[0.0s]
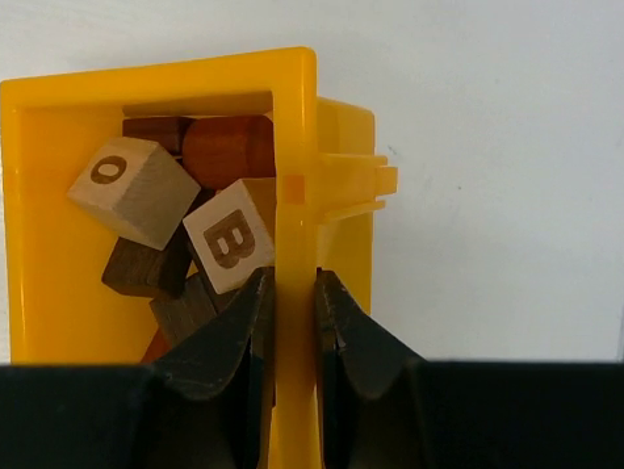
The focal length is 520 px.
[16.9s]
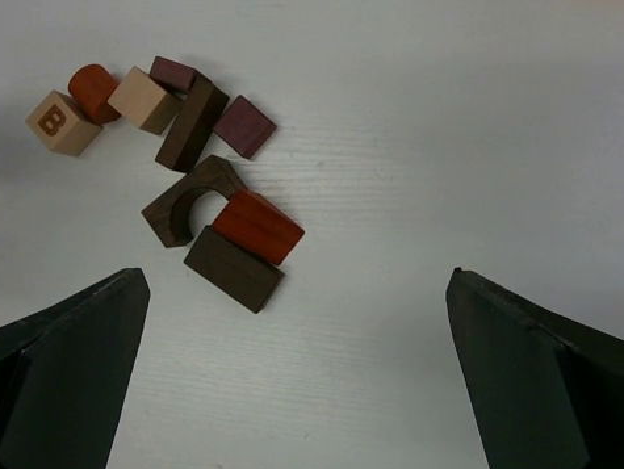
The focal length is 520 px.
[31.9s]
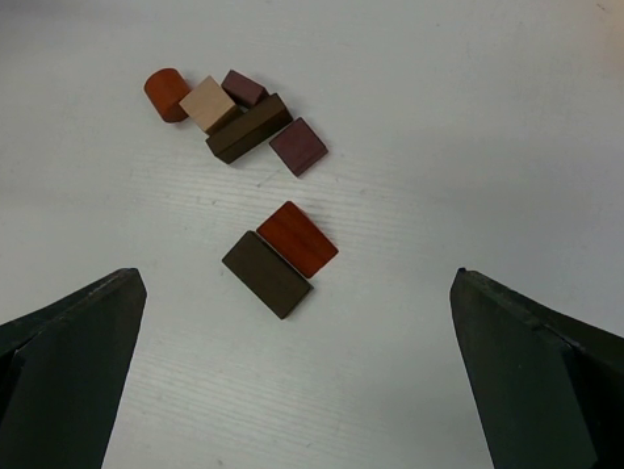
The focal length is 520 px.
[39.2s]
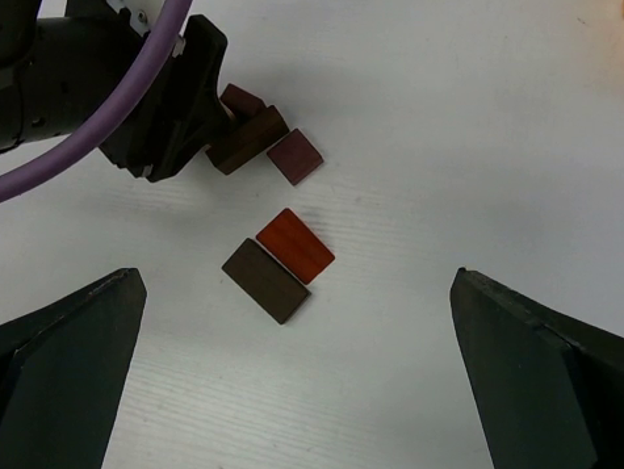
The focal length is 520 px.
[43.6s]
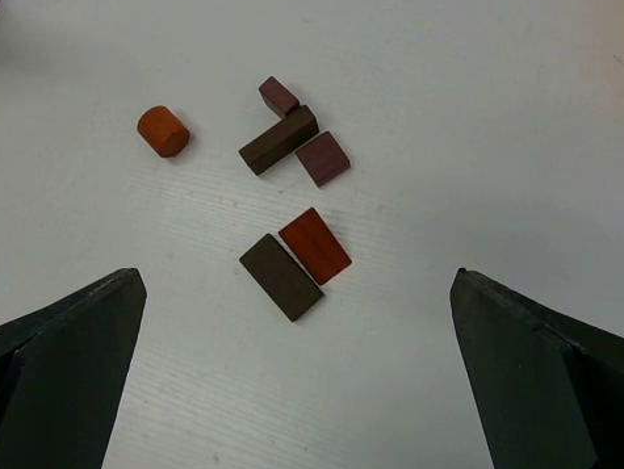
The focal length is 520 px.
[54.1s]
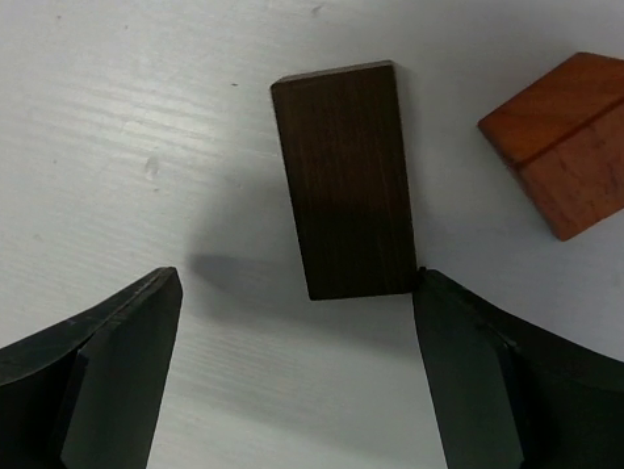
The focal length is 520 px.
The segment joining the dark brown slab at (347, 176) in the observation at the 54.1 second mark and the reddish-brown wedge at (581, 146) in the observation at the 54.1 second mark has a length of 2.0 inches.
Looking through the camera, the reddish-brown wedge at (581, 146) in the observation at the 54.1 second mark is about 3.7 inches away.
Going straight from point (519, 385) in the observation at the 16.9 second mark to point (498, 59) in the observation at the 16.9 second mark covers 10.3 inches.
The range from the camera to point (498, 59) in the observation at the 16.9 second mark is 12.3 inches.
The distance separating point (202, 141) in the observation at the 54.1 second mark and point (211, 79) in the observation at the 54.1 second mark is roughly 0.7 inches.
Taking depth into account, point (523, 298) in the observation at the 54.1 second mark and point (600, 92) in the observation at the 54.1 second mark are 2.8 inches apart.
